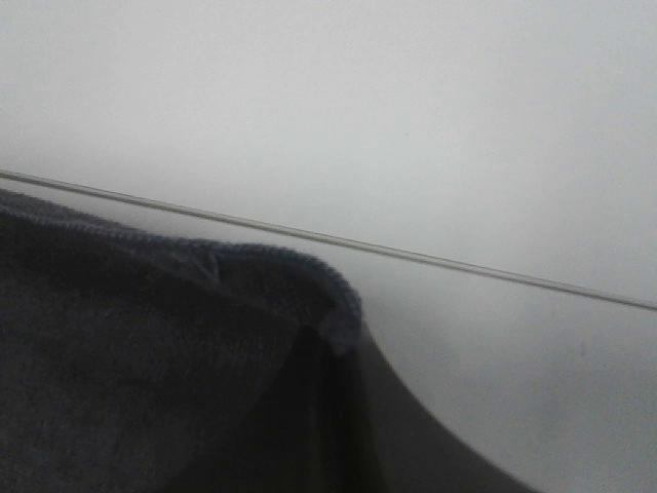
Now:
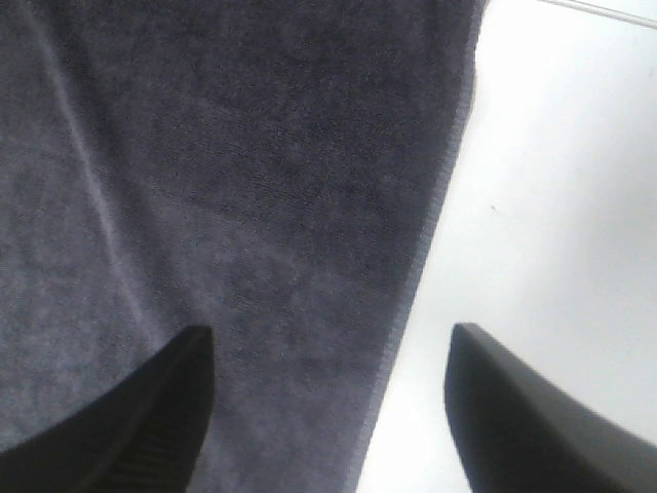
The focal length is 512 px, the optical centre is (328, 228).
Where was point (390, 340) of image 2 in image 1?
out of view
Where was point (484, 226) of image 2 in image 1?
out of view
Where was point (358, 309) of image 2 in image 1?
out of view
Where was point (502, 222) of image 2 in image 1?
out of view
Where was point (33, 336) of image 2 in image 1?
out of view
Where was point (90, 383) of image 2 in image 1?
out of view
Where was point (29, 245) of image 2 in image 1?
out of view
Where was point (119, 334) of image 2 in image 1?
out of view
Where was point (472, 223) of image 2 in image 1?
out of view
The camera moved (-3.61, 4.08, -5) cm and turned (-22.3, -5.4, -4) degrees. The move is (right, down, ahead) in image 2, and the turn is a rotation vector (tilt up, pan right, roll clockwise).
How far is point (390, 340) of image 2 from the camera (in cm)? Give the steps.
Same point in image 1: out of view, so can't triangulate
Estimated depth: about 22.1 cm
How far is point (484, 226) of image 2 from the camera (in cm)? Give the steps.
Same point in image 1: out of view, so can't triangulate
Estimated depth: about 21.4 cm
